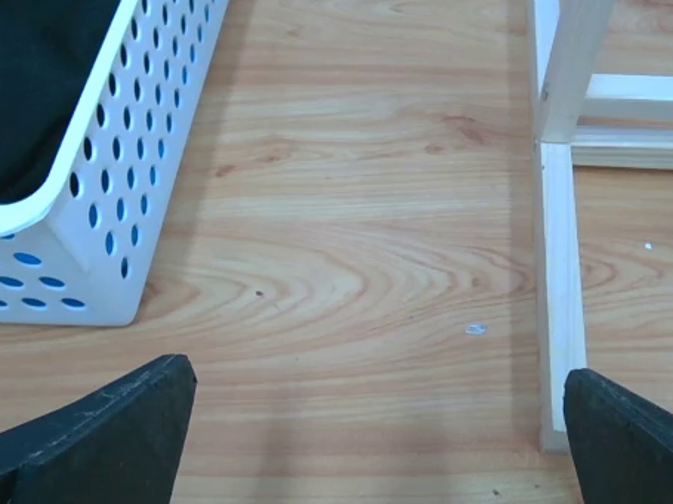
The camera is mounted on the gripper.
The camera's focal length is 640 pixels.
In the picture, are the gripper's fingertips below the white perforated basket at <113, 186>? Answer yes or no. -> yes
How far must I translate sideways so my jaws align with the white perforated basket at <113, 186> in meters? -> left: 0.094
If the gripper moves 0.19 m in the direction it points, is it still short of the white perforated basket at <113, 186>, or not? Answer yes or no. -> no
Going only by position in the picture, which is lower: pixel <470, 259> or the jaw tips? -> the jaw tips
